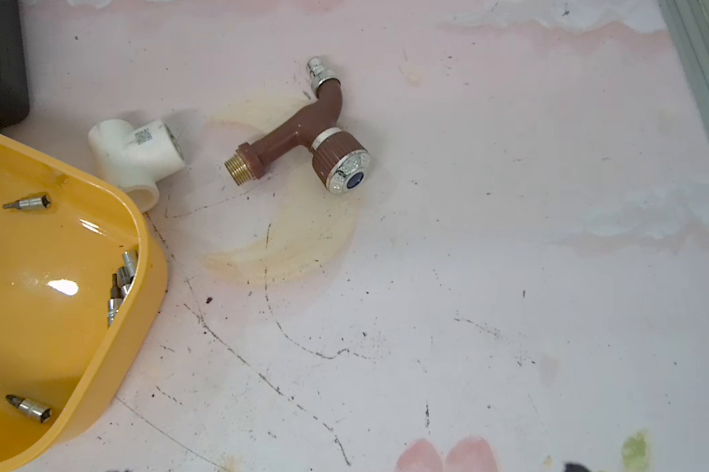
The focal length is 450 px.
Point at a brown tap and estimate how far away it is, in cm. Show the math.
Location: (341, 160)
Edges: (282, 124), (357, 185)
Span in pixels = √((357 − 282)² + (185 − 124)²) = 97 px
True span ≈ 7.2 cm
Distance = focal length × true span ÷ span in pixels = 450 × 7.2 ÷ 97 = 33.4 cm
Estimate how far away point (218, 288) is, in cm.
32.7
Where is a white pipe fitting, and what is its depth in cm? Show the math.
Location: (138, 157)
Edges: (99, 123), (165, 177)
Span in pixels = √((165 − 99)² + (177 − 123)²) = 85 px
True span ≈ 6.0 cm
Distance = focal length × true span ÷ span in pixels = 450 × 6.0 ÷ 85 = 31.8 cm
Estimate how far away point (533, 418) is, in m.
0.295
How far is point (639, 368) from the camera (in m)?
0.302
